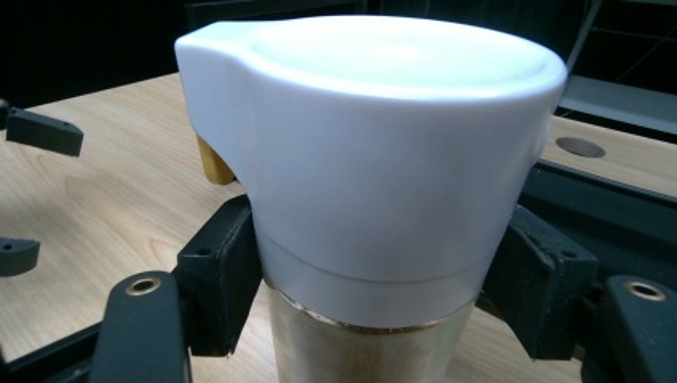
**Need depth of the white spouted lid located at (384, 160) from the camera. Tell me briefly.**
4.9 centimetres or so.

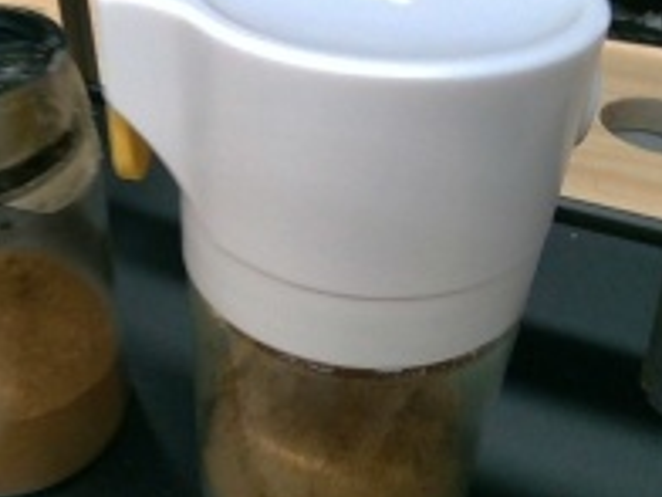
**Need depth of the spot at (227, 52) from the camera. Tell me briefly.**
8.3 centimetres or so.

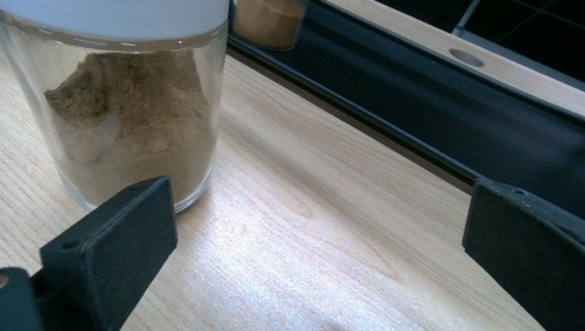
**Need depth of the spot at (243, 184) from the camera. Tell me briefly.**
14.0 centimetres or so.

